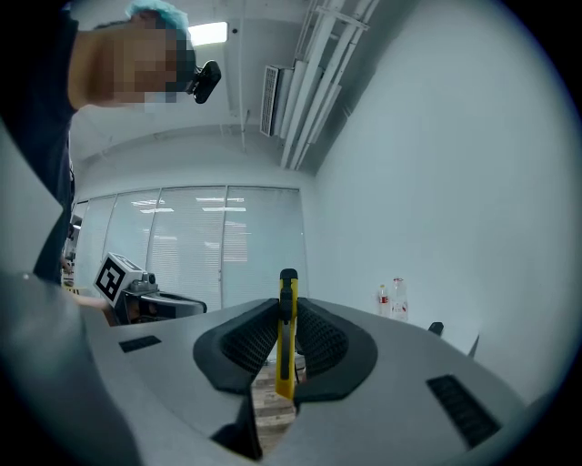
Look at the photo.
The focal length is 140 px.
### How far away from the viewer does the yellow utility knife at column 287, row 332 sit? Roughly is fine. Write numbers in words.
nine centimetres

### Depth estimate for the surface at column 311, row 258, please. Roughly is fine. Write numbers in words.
one hundred eighty-six centimetres

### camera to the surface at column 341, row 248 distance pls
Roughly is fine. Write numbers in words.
one hundred forty-eight centimetres

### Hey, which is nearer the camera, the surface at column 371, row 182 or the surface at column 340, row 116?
the surface at column 371, row 182

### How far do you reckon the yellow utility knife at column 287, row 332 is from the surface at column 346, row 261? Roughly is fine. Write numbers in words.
one hundred forty-two centimetres

